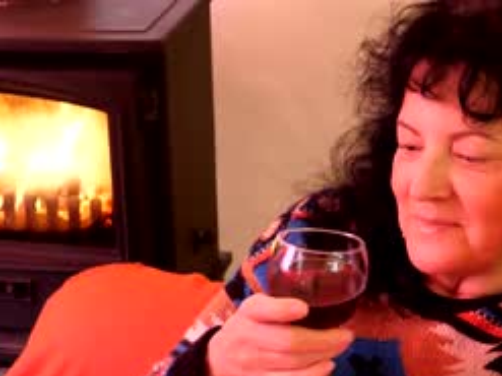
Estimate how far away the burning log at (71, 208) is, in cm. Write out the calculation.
Edge pixels: (72, 180), (74, 230)
Physical size: about 8.6 cm
Size in pixels = sqrt((74 - 72)^2 + (230 - 180)^2) = 50 px
Focal length: about 1110 px
Distance from the camera = focal length * physical size / size in pixels = 1110 * 8.6 / 50 = 190.9 cm
